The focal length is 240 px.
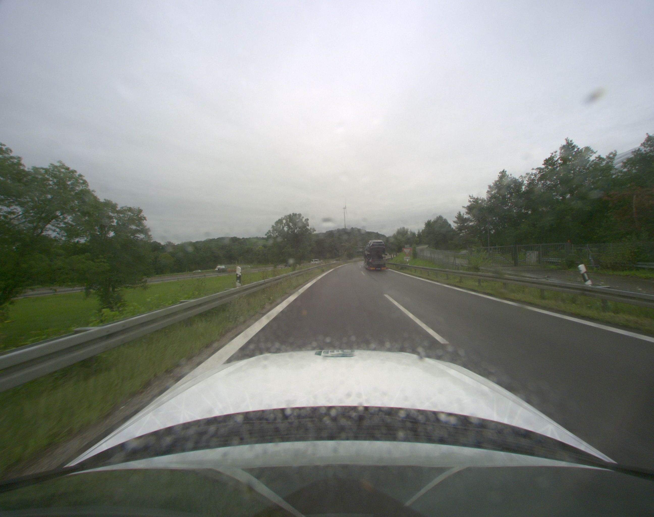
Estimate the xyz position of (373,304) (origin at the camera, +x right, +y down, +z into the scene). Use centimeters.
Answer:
(137, 156, 808)

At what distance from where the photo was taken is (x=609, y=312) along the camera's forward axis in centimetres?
633

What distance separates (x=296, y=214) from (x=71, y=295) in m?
51.0

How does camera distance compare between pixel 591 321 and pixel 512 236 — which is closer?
pixel 591 321

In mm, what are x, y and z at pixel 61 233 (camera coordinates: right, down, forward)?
(-23156, -1959, 21020)

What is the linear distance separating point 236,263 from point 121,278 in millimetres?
28153

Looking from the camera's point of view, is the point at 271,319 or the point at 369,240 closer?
the point at 271,319

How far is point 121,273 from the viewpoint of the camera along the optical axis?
27783mm

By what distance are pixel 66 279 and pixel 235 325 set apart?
21821mm

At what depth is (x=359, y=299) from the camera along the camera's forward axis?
9224 mm

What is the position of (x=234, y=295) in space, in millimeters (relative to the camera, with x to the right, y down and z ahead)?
(-2681, 1055, 6773)

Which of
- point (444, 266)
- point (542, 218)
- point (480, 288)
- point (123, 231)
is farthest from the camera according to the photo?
point (542, 218)

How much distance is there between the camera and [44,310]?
3635cm

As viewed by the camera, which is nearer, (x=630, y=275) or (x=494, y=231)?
(x=630, y=275)

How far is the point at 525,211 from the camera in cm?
3601

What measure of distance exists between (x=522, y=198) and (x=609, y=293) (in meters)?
36.7

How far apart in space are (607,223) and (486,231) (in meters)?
15.9

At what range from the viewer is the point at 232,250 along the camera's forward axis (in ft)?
23.5

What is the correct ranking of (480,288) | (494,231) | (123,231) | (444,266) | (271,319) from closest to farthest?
(271,319), (480,288), (444,266), (123,231), (494,231)

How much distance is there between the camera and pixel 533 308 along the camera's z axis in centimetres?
742

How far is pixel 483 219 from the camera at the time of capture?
38.3m

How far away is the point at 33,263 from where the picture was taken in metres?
17.0

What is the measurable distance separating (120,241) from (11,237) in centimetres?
722
